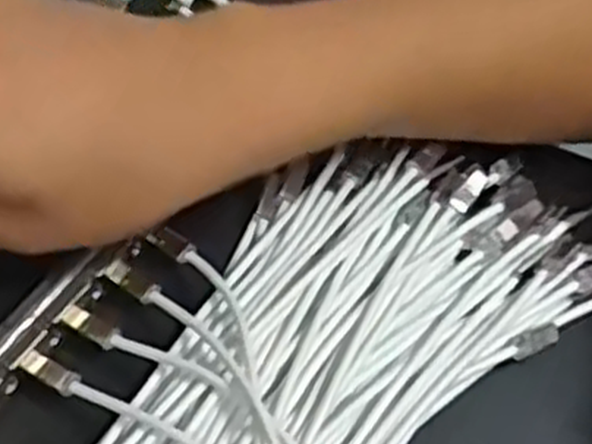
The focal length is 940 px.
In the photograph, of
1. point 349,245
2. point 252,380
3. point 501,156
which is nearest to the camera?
point 252,380

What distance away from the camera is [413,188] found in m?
0.369

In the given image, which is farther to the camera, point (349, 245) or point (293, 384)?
point (349, 245)

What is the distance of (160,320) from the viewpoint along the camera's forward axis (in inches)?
12.95

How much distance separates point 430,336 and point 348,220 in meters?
0.053

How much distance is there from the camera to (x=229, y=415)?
300mm

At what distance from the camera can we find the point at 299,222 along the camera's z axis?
1.175 feet

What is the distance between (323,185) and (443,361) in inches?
3.24

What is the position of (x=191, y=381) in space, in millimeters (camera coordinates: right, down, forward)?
(-35, 53, 310)

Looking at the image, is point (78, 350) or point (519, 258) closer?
point (78, 350)

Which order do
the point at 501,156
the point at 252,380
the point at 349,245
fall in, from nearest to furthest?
1. the point at 252,380
2. the point at 349,245
3. the point at 501,156

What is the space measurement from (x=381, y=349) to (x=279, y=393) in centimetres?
4.1

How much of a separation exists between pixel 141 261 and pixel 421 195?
0.363 feet

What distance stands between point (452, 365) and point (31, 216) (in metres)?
0.156

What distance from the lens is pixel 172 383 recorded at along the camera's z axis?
1.037ft

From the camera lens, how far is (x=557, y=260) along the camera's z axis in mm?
360

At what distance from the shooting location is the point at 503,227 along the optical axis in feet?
1.201

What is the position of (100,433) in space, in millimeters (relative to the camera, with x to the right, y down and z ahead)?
(-67, 72, 316)

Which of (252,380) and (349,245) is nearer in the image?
(252,380)

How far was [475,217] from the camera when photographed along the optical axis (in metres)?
0.368

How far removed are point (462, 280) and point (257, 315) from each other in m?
0.082

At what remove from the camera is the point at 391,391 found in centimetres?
32.8

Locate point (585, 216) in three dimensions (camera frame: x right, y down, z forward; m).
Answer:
(0.112, -0.002, 0.381)
